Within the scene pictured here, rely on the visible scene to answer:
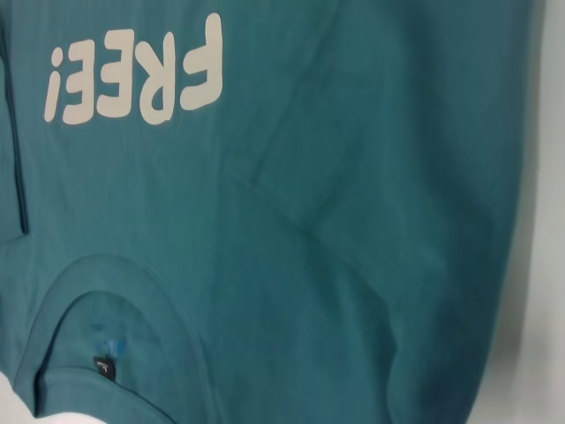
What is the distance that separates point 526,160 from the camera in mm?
195

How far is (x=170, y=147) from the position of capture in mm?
302

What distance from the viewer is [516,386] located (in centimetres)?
19.6

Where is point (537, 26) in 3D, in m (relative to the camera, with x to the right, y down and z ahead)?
(0.089, -0.067, 0.192)

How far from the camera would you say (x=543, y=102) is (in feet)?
0.630

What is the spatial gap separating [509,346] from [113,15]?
0.960ft

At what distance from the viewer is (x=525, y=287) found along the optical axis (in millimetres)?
196

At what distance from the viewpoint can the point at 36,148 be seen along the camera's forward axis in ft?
1.283

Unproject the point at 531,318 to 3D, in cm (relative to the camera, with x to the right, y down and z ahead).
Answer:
(8.7, 3.7, 19.4)

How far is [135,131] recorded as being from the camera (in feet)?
1.055

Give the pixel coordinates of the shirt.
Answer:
(353,221)

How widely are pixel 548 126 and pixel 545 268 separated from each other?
50 mm

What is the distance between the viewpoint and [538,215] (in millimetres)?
193

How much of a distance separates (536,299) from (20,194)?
1.189ft
